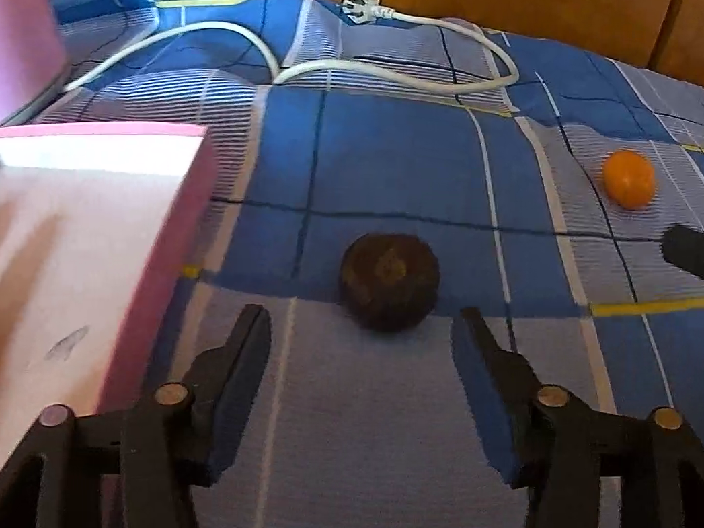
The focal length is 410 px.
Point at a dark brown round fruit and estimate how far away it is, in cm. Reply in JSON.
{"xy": [390, 278], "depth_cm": 15.4}
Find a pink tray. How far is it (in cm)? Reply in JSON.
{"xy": [73, 226], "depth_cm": 17.3}
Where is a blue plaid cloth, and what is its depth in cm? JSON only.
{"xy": [361, 494], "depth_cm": 11.1}
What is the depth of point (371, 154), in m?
0.224
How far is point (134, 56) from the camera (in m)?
0.300
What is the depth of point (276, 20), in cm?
34.2
